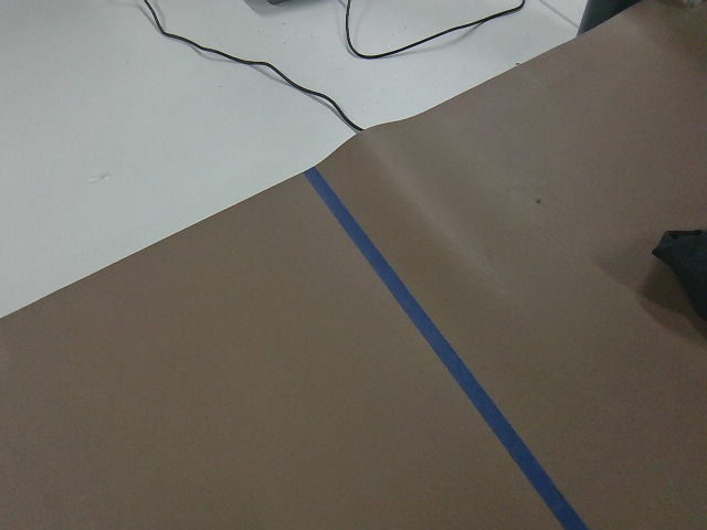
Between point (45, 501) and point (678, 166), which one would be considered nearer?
point (45, 501)

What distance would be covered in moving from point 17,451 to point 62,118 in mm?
420

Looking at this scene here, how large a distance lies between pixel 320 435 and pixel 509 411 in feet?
0.350

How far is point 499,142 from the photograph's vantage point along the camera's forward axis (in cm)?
38.8

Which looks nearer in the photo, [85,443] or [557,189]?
[85,443]

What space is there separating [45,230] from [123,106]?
175 mm

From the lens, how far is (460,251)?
0.343 metres

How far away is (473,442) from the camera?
11.07 inches

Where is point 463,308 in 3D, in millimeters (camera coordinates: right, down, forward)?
(68, 25, 321)

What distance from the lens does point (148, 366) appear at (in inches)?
12.39

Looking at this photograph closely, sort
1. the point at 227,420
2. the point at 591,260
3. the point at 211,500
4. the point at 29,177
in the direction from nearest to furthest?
1. the point at 211,500
2. the point at 227,420
3. the point at 591,260
4. the point at 29,177

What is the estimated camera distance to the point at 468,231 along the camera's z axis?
350 mm

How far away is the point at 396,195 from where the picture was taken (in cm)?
36.7

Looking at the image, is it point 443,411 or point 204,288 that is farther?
point 204,288

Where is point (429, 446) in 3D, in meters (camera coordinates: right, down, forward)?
(0.041, 0.098, 0.281)

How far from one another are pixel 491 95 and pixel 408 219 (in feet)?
0.456

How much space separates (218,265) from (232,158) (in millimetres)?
224

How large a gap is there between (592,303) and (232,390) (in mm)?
226

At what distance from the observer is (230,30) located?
0.647m

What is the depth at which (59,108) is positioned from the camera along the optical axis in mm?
590

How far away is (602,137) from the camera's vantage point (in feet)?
1.264

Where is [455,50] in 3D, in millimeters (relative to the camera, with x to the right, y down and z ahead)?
(120, -258, 607)

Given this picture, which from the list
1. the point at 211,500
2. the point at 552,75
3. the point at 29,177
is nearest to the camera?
the point at 211,500
